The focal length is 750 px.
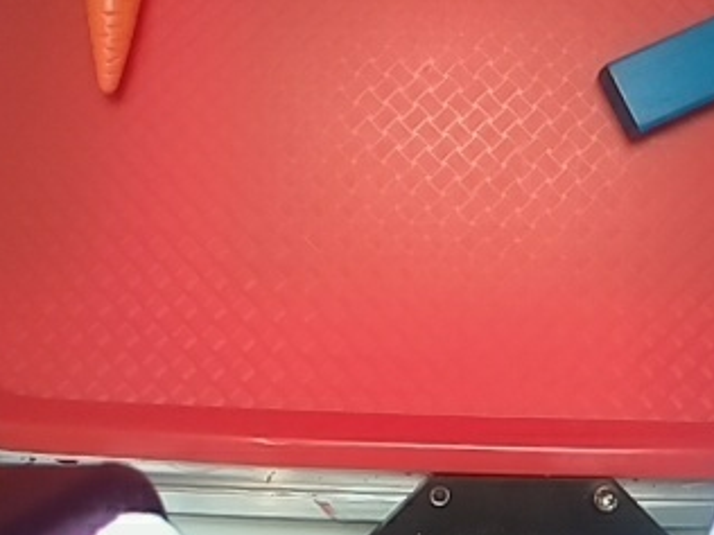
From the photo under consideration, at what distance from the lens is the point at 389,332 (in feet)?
0.97

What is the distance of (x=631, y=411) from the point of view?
283 mm

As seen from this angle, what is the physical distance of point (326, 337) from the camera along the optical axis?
29.8 cm

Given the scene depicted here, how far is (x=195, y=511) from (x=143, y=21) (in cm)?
20.3

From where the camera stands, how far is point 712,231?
11.16 inches

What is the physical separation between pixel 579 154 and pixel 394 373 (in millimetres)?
114

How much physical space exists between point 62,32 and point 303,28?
104mm

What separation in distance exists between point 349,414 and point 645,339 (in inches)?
4.70

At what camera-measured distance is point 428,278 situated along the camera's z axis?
11.60 inches

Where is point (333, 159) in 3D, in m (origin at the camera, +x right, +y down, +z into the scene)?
(-0.010, -0.044, 0.301)

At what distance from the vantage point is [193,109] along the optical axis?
309mm

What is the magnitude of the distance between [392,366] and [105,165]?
0.471 feet

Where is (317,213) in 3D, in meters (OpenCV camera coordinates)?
(-0.016, -0.022, 0.301)

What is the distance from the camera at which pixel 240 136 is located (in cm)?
30.6

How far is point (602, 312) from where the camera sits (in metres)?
0.29

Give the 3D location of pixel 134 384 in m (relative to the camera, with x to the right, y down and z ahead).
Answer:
(-0.090, 0.047, 0.306)

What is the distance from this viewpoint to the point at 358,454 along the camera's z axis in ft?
0.94

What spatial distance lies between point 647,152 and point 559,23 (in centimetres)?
6.3
